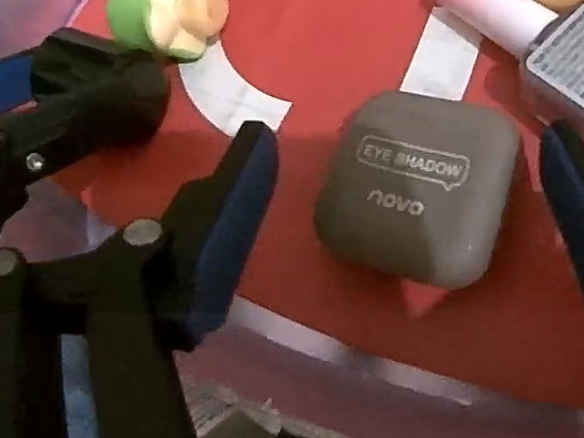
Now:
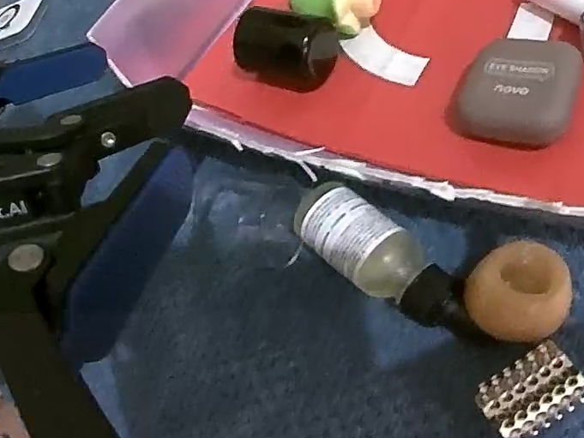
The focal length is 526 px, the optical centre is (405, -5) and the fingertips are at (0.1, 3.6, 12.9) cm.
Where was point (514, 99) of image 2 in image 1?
[401, 221]
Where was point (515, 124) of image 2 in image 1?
[404, 263]
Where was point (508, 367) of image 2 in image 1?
out of view
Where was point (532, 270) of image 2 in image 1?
out of view
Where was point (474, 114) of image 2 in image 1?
[338, 238]
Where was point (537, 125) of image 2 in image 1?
[436, 270]
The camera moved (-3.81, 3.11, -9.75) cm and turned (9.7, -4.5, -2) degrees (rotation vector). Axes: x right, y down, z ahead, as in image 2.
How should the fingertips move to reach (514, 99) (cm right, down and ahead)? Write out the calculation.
Match in image 1: (401, 221)
Lens distortion: noticeable, but triangulation still works here
Without the rotation = (401, 221) rotated by (-9.7, 4.5, 2) degrees = (434, 337)
Parallax in y = 337 - 99 = 238 px
Pixels from centre = 337 - (-5) = 342 px
Depth = (focal length * move down - pixels from centre * move ahead) / parallax = (526 * 3.11 - 342 * (-9.75)) / 238 = (1635.86 - (-3334.5)) / 238 = 4970.36 / 238 = 20.9 cm
Right of the camera ~ 4.5 cm
Down from the camera ~ 4.3 cm
From the fingertips = (right, down, depth) - fingertips = (4.5, 4.3, 20.9) - (0.1, 3.6, 12.9) = (4.4, 0.7, 8.0) cm
Between the fingers? no
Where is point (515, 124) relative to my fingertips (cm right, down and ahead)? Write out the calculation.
Match in image 1: (404, 263)
Lens distortion: noticeable, but triangulation still works here
Without the rotation = (404, 263) rotated by (-9.7, 4.5, 2) degrees = (436, 388)
Parallax in y = 388 - 124 = 264 px
Pixels from centre = 388 - (-5) = 393 px
Depth = (focal length * move down - pixels from centre * move ahead) / parallax = (526 * 3.11 - 393 * (-9.75)) / 264 = (1635.86 - (-3831.75)) / 264 = 5467.61 / 264 = 20.7 cm
Right of the camera ~ 4.5 cm
Down from the camera ~ 5.3 cm
From the fingertips = (right, down, depth) - fingertips = (4.5, 5.3, 20.7) - (0.1, 3.6, 12.9) = (4.4, 1.7, 7.8) cm
Between the fingers? no
